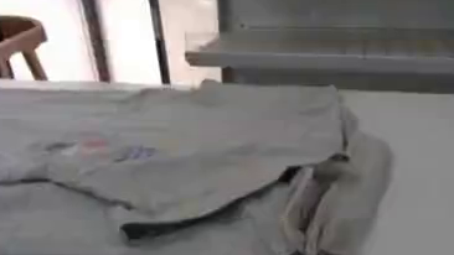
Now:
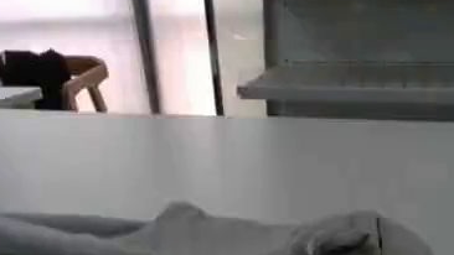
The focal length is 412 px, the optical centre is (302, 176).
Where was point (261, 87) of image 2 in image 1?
[212, 53]
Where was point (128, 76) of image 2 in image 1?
[70, 39]
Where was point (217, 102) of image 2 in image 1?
[162, 69]
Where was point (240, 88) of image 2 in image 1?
[188, 54]
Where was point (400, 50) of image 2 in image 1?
[362, 15]
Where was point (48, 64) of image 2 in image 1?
out of view
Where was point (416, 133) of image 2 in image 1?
[369, 105]
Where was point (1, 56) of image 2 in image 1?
out of view
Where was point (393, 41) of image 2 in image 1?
[356, 5]
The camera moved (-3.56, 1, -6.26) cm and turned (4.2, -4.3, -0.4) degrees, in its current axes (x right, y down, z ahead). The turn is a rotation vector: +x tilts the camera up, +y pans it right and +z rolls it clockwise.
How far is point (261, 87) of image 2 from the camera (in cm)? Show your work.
In image 1: (212, 53)
Lens distortion: small
Without the rotation = (212, 53) rotated by (-4.2, 4.3, 0.4) degrees = (246, 86)
Shift in x = 246 - 261 = -15 px
Pixels from centre = 246 - 302 = -56 px
Depth = (focal length · move right - pixels from centre · move ahead) / shift = (412 · (-3.56) - (-56) · (-6.26)) / (-15) = (-1466.72 - 350.56) / (-15) = -1817.28 / (-15) = 121.2 cm
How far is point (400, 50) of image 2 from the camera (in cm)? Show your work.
In image 1: (362, 15)
Lens distortion: small
Without the rotation = (362, 15) rotated by (-4.2, 4.3, 0.4) degrees = (393, 47)
Shift in x = 393 - 400 = -7 px, too small to triangulate
Depth by eye ≈ 141.5 cm
